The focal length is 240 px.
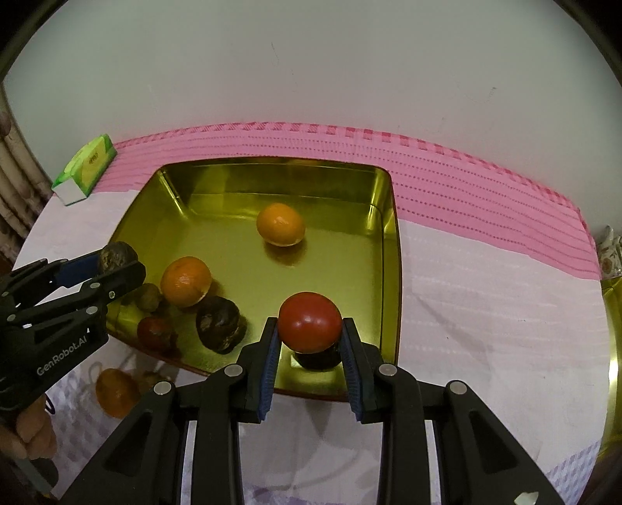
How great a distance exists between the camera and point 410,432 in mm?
50

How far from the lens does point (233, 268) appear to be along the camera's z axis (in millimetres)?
196

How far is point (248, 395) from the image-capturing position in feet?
0.227

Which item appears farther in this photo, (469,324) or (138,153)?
(138,153)

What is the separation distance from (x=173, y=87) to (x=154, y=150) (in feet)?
0.375

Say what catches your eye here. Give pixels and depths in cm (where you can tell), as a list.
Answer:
- reddish fruit (155, 331): 14.6 cm
- green tissue box (86, 169)
- gold metal tray (388, 248)
- red tomato (311, 322): 10.5 cm
- dark wrinkled fruit (116, 252): 12.8 cm

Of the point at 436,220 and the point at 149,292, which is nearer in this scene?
the point at 149,292

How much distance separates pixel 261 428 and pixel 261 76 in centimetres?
38.4

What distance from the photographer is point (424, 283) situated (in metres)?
0.181

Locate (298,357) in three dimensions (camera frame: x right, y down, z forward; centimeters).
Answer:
(-0.8, 6.3, 15.5)

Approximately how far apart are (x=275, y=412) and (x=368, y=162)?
26.3cm

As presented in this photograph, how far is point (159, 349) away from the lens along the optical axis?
0.147 metres

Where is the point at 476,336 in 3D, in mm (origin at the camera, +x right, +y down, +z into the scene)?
(135, 59, 156)

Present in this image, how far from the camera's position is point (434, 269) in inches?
7.35

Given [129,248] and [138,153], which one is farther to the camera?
[138,153]

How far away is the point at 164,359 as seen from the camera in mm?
133

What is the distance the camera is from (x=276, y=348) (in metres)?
0.104

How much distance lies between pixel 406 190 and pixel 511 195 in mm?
165
